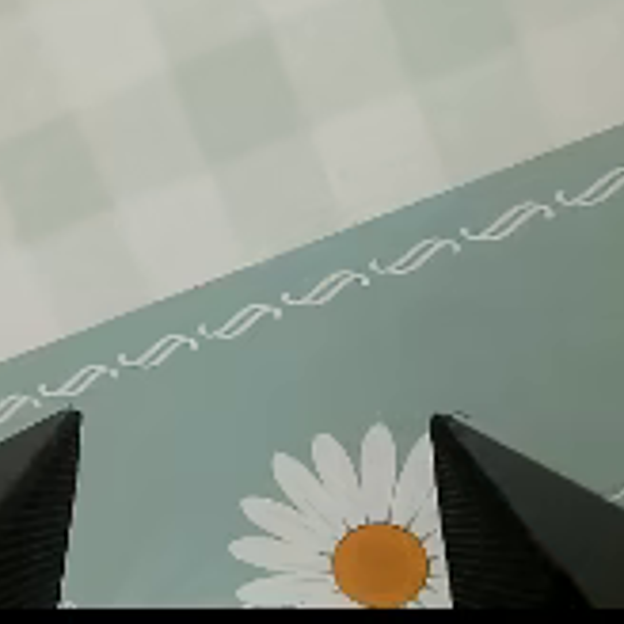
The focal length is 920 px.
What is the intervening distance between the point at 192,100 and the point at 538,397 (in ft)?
0.56

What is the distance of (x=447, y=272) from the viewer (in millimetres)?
340

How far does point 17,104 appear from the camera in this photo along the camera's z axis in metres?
0.34

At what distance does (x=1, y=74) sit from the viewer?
13.11 inches

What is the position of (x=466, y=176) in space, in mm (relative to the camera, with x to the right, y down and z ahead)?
(55, -49, 331)

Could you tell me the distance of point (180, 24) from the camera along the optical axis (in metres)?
0.33

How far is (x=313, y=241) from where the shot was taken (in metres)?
0.34

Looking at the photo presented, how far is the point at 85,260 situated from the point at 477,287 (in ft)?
0.49

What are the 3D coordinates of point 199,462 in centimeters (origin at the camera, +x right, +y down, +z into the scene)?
(-4.5, 6.0, 36.2)

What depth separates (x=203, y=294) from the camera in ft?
1.14

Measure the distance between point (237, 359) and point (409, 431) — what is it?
0.234 feet

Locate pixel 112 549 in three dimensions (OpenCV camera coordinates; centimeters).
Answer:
(-8.2, 9.8, 37.4)

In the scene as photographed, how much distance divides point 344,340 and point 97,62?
0.452 ft

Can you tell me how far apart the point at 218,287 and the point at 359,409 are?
0.07 m

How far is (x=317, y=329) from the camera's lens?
34.7 cm

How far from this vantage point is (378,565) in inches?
14.47

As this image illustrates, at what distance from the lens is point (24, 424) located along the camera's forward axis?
1.190 feet

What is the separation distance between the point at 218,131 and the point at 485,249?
0.349 ft
